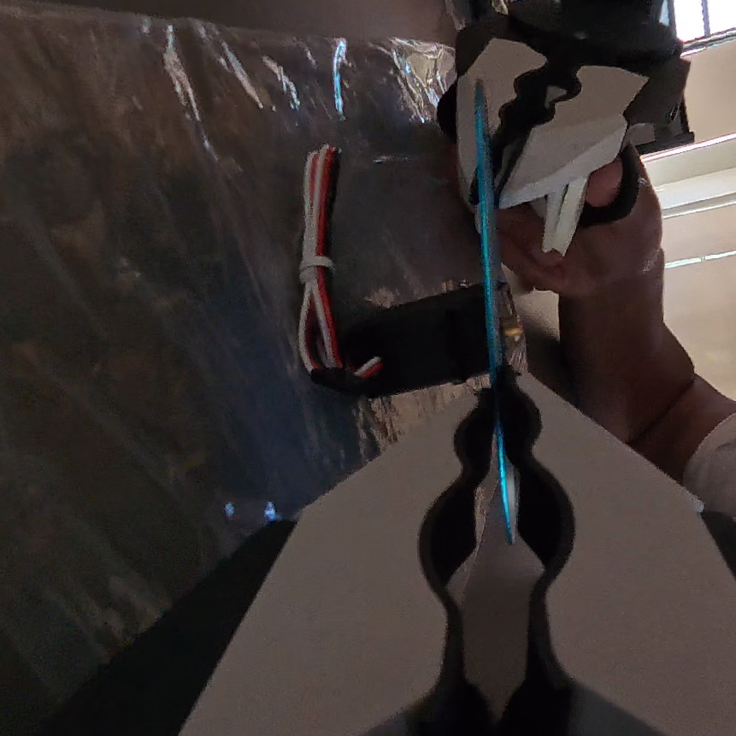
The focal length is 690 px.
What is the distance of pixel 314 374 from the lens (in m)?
0.171

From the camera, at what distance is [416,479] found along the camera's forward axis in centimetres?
10.1

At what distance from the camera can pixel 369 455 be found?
0.634 ft

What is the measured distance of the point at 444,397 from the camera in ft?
0.834

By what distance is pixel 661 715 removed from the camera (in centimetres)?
6.0

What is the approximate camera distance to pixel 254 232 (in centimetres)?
16.5

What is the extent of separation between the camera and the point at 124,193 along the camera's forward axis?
132 mm

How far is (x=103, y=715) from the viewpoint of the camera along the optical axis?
0.235 feet
